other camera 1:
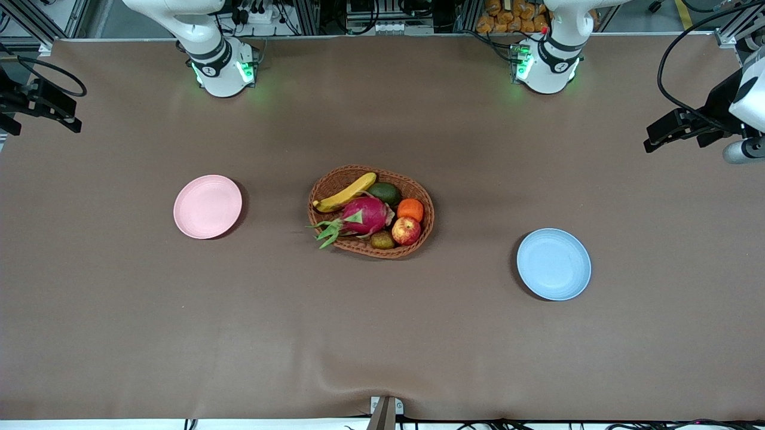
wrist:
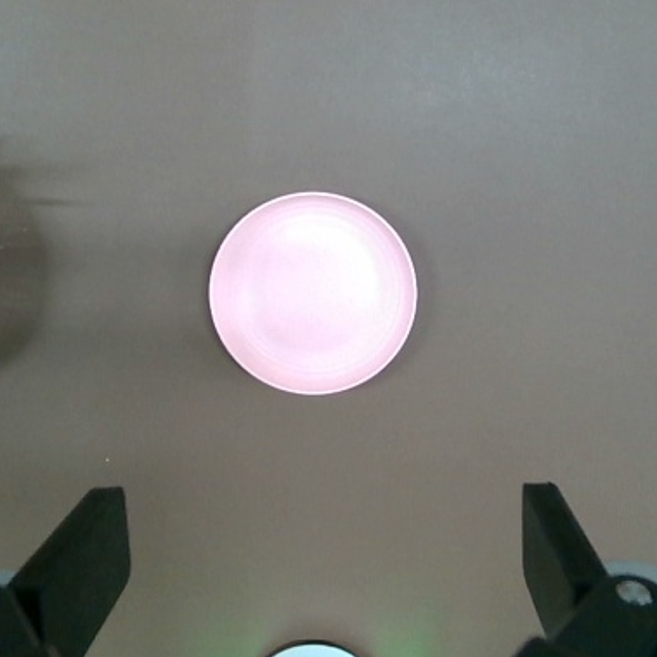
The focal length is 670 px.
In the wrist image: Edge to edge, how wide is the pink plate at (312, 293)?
19.8 cm.
